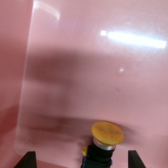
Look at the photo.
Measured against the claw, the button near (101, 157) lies right.
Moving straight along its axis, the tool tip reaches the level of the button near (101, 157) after 0.6 inches.
